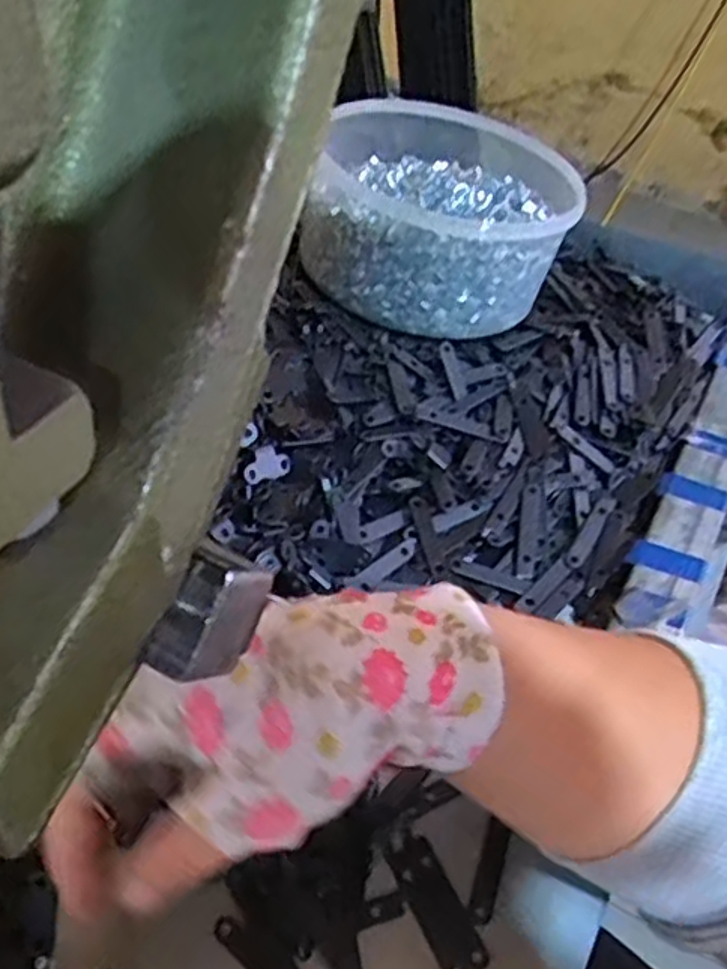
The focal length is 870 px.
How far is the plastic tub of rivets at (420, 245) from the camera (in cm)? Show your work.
Edge pixels: (301, 216), (583, 216)
True span ≈ 16.2 cm
Apparent span = 583 − 301 = 282 px
Distance = focal length × true span ÷ apparent span = 870 × 16.2 ÷ 282 = 50.0 cm
